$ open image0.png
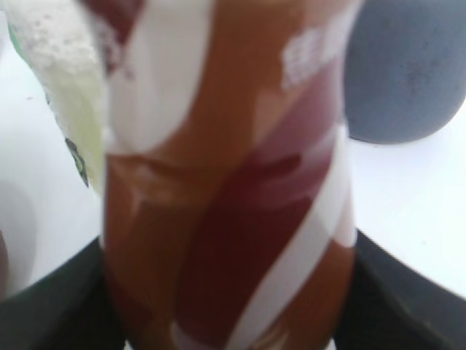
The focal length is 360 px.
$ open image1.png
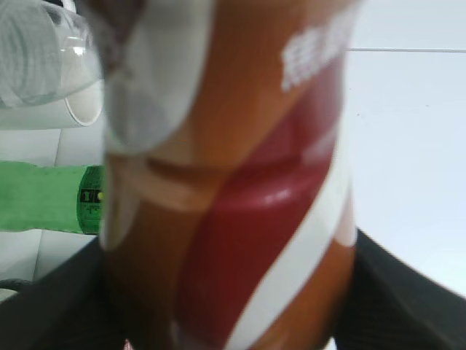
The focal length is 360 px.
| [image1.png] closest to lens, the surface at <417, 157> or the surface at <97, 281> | The surface at <97, 281> |
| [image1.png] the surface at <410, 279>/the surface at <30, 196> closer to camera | The surface at <410, 279> |
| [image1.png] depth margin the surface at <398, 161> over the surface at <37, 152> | 6.5 centimetres |
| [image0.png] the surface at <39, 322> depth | 6.4 centimetres |
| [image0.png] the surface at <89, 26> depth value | 11.5 centimetres |
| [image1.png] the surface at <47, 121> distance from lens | 29.2 centimetres |
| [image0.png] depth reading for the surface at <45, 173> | 19.4 centimetres |
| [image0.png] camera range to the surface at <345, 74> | 18.1 centimetres |
